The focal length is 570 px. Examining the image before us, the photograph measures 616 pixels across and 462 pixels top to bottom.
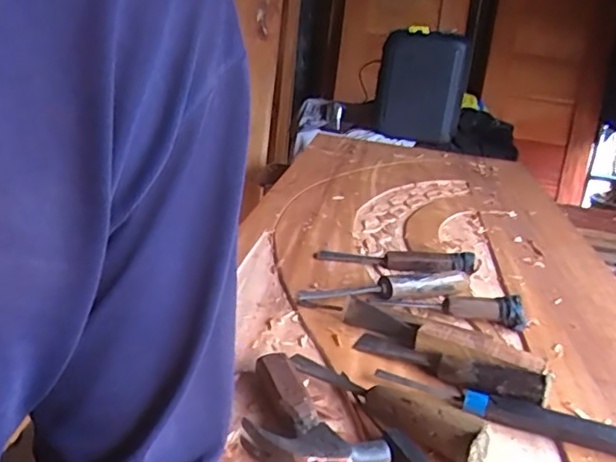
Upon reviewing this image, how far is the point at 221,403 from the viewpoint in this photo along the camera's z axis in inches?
11.57

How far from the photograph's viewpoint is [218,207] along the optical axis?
0.835 ft

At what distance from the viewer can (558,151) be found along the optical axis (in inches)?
105.68

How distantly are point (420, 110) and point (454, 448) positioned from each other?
4.256ft

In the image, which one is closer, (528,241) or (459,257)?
(459,257)

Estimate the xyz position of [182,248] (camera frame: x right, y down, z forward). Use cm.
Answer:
(-5.5, 0.8, 25.2)

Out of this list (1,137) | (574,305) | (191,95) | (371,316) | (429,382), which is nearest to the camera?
(1,137)

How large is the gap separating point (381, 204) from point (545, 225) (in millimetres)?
301

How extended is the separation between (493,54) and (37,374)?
8.468ft

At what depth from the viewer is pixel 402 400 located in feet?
1.591

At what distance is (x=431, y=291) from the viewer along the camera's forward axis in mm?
734

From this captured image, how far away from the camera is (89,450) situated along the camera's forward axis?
0.265m

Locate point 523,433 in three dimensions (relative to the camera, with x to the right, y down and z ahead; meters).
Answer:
(0.192, 0.180, 0.509)

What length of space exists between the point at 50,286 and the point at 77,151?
5.1 cm

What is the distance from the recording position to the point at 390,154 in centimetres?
145.0

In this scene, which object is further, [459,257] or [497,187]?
[497,187]

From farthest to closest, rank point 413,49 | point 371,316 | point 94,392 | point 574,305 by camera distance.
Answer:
point 413,49 → point 574,305 → point 371,316 → point 94,392

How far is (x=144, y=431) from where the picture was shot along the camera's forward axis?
0.846 feet

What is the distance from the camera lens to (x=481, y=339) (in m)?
0.588

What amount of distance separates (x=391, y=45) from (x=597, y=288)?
1056 millimetres

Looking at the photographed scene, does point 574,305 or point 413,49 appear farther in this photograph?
point 413,49

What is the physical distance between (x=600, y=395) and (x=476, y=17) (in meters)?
2.343

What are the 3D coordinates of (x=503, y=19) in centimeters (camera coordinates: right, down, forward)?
(84.2, -91.0, 246.2)
